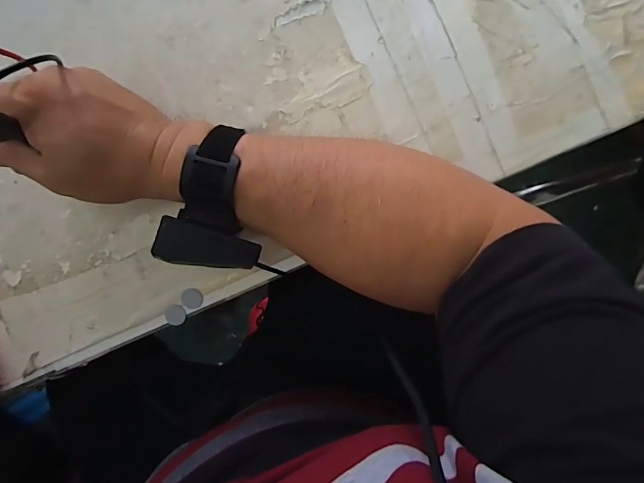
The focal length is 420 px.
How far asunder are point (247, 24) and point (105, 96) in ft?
0.405

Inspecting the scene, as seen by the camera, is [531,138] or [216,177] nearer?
[216,177]

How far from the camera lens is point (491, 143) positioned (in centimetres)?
31.5

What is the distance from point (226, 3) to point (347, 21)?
0.095m

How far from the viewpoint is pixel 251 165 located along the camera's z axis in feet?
0.878

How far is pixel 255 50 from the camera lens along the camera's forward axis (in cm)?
32.0

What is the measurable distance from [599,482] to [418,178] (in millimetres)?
165

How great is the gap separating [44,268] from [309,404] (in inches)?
10.08

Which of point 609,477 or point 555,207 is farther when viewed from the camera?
point 555,207

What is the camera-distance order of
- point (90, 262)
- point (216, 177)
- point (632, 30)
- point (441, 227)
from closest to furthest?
point (441, 227) → point (216, 177) → point (632, 30) → point (90, 262)

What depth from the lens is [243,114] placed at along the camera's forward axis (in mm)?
327

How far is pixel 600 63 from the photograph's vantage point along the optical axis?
302 millimetres

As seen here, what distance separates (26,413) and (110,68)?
323 millimetres

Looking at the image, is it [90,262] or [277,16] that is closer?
[277,16]

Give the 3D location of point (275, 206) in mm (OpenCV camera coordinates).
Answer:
(-30, -22, 265)

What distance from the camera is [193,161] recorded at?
269mm

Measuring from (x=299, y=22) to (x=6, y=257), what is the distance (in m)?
0.315

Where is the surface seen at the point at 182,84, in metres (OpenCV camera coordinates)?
(-0.109, -0.124, 0.327)

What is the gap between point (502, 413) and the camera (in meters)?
0.197

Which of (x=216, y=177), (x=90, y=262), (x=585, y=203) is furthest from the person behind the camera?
(x=585, y=203)

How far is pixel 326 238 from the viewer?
0.861 ft

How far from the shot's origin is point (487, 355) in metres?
0.217

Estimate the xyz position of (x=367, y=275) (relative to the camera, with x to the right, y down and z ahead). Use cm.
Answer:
(2.9, 2.2, 26.6)
